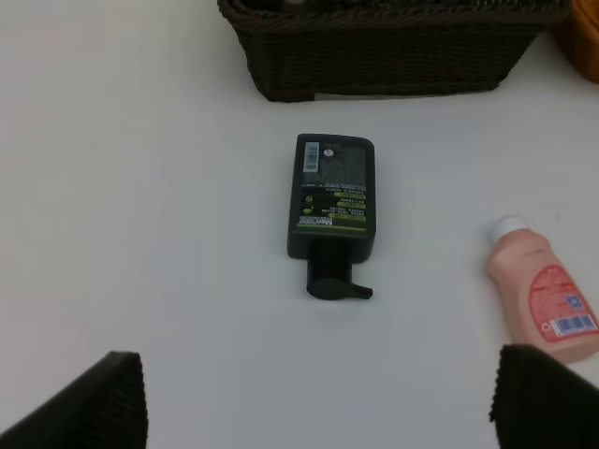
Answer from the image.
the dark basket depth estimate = 49.4 centimetres
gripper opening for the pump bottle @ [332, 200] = 6.3 centimetres
